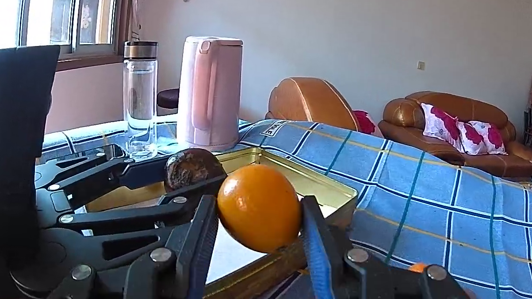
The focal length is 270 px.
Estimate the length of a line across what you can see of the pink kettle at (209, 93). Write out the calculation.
True span: about 12.5 cm
Opposite edges: (179, 92), (240, 95)
Span in pixels = sqrt((240 - 179)^2 + (95 - 92)^2) = 61 px
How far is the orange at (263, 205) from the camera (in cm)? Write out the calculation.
True span: about 3.3 cm
Opposite edges: (223, 225), (295, 191)
Span in pixels = sqrt((295 - 223)^2 + (225 - 191)^2) = 80 px
Depth = focal length * true span / span in pixels = 270 * 3.3 / 80 = 11.1 cm
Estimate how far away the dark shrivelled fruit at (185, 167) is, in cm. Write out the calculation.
True span: about 3.7 cm
Opposite edges: (165, 174), (215, 158)
Span in pixels = sqrt((215 - 165)^2 + (174 - 158)^2) = 52 px
Depth = focal length * true span / span in pixels = 270 * 3.7 / 52 = 19.2 cm
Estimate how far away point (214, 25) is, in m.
2.442
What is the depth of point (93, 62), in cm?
157.5
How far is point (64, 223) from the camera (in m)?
0.098
